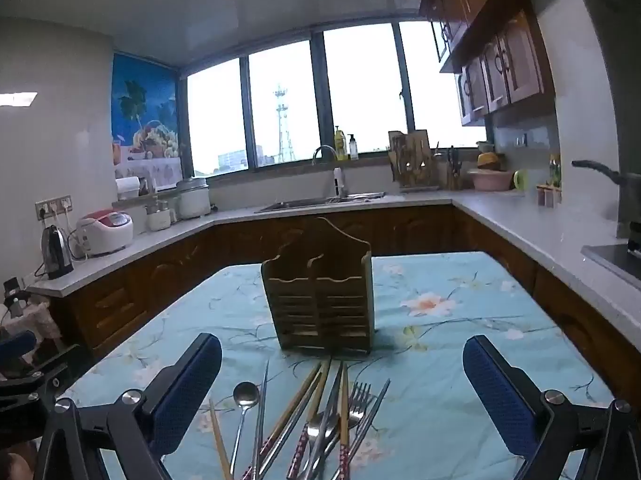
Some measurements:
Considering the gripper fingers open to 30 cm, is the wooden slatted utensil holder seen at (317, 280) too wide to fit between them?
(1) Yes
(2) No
2
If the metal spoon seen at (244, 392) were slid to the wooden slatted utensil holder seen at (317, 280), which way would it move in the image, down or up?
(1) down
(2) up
2
